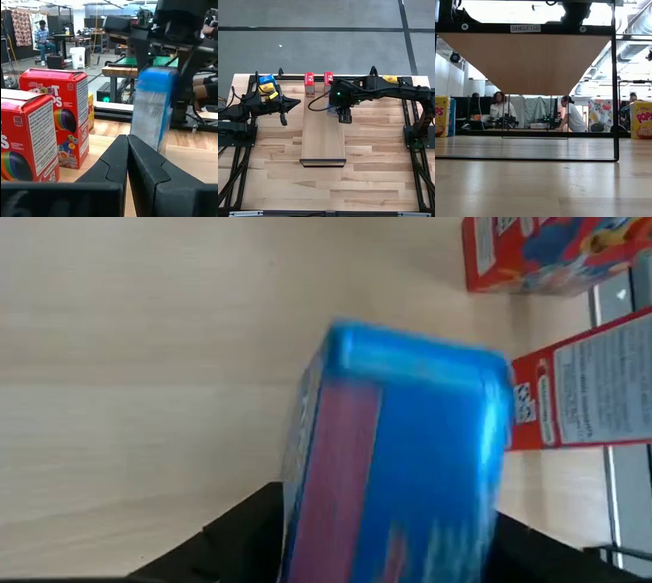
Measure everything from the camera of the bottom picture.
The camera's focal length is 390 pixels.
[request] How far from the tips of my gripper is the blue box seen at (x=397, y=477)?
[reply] 4.6 centimeters away.
